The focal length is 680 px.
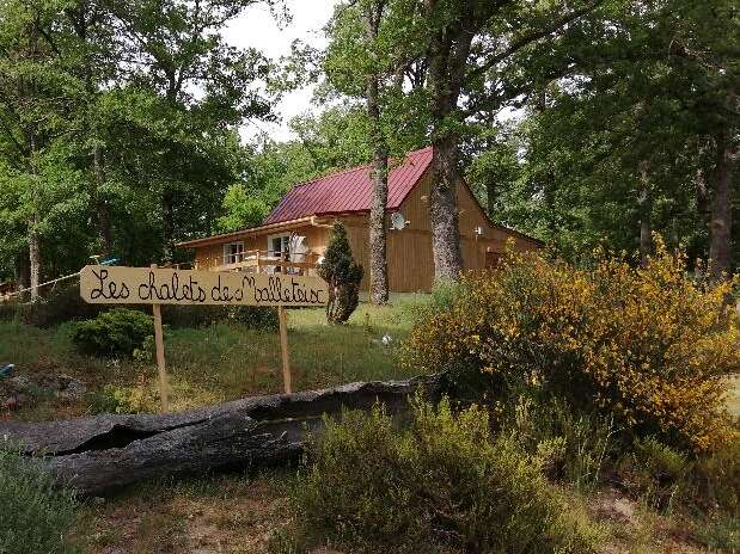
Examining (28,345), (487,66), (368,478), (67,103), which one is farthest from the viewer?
(67,103)

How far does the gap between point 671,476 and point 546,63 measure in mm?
10239

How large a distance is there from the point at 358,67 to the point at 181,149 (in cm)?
939

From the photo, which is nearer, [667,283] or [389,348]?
[667,283]

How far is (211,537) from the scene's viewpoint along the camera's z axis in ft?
16.4

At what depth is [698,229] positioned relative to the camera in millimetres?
29250

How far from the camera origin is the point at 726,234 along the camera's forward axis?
1706 centimetres

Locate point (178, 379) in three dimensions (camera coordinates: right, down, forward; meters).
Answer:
(-2.53, 1.35, 8.94)

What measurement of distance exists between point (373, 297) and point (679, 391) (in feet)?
45.9

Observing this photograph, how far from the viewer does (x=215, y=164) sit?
22938mm

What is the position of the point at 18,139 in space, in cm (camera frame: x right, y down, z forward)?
(-1570, -617, 3017)

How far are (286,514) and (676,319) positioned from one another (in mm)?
4627

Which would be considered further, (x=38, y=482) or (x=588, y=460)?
(x=588, y=460)

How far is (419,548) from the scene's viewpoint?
4891 millimetres

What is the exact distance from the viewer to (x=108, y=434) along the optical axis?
221 inches

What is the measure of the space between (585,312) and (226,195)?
3662 centimetres

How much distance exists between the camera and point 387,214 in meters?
27.6

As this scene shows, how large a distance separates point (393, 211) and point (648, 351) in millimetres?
20527

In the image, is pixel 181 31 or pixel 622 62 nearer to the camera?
pixel 622 62

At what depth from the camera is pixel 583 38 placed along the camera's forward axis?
1501 cm

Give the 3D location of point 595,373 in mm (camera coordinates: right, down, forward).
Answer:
(2412, 1027, 7211)

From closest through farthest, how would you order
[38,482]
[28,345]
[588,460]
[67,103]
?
[38,482] < [588,460] < [28,345] < [67,103]

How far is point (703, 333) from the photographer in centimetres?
744
